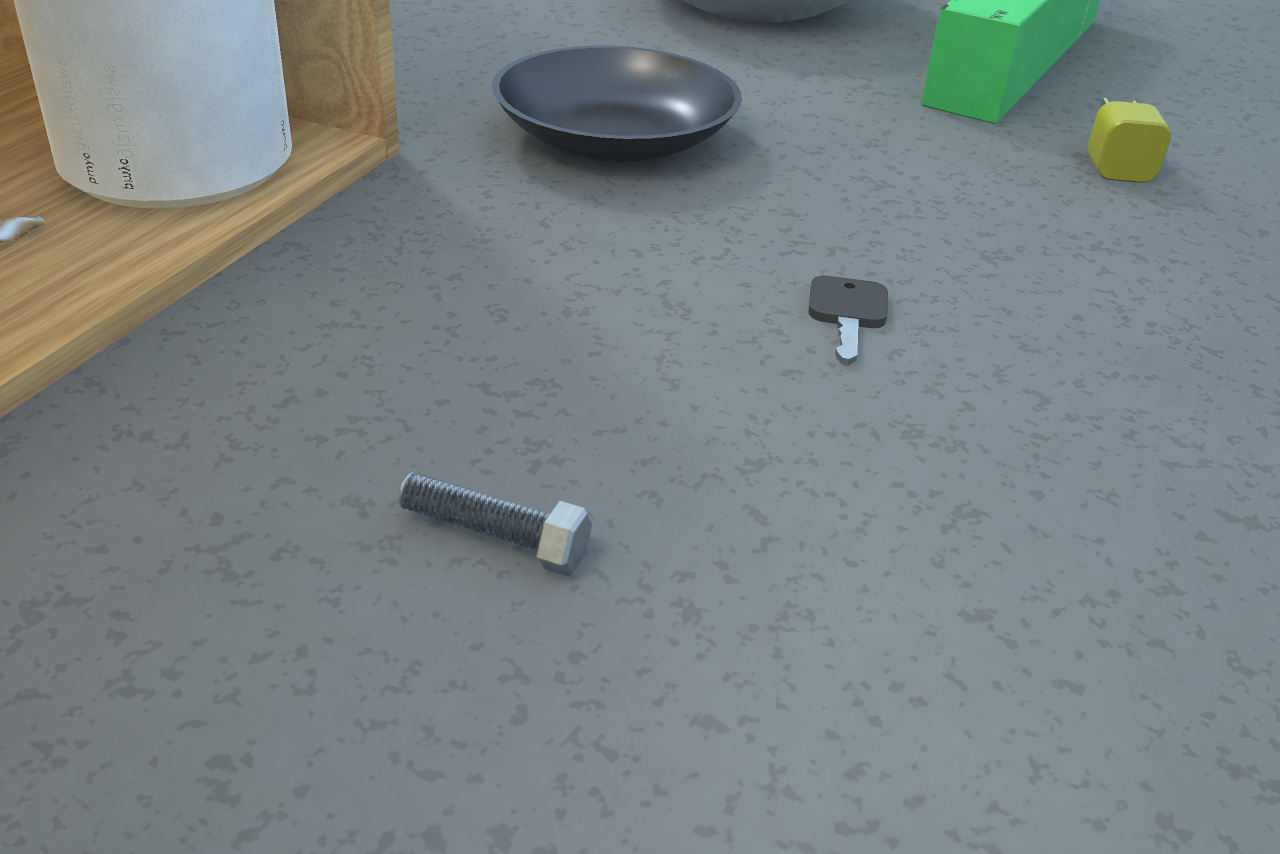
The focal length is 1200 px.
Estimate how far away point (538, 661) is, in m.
0.279
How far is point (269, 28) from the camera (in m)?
0.423
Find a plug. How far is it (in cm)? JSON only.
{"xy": [1128, 141], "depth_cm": 50.4}
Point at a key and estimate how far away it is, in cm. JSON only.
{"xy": [848, 309], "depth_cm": 40.9}
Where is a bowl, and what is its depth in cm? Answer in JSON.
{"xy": [616, 100], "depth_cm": 54.6}
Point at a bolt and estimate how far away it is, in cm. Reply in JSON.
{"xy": [504, 520], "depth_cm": 30.1}
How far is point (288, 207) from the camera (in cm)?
44.0
